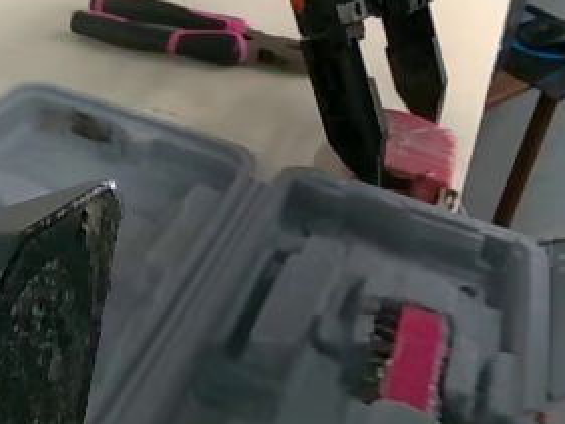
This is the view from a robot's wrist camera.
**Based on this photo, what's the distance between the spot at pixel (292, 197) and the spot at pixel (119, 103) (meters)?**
0.104 m

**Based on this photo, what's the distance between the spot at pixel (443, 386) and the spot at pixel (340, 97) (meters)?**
0.135 m

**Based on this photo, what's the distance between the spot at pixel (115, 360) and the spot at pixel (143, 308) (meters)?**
0.023 m

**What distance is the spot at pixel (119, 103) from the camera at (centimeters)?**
37.6 cm

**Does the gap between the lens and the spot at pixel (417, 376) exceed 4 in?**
Yes

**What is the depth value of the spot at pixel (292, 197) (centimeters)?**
33.0 cm

